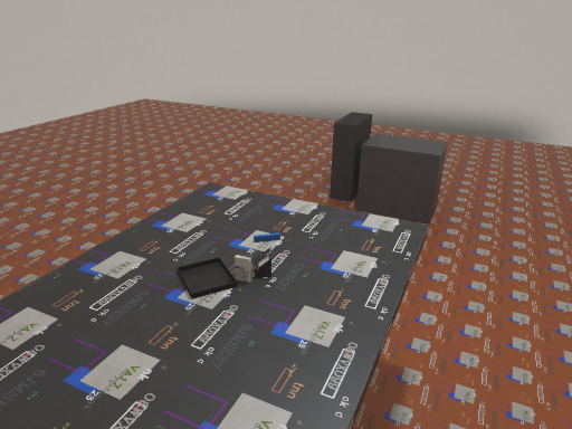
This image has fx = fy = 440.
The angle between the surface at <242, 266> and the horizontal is 90°.
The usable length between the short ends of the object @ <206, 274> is 130 mm.
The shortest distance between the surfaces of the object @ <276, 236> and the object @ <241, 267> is 194 mm.
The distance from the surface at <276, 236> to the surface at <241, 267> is 239 mm.
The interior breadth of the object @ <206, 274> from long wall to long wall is 115 mm.
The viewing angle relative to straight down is 65°.
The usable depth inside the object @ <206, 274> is 14 mm.
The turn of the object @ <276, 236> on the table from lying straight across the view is 13°.
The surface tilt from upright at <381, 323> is 89°.
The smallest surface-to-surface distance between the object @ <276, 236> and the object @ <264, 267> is 131 mm.
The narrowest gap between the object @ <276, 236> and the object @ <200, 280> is 143 mm.
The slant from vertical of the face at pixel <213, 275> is 90°.
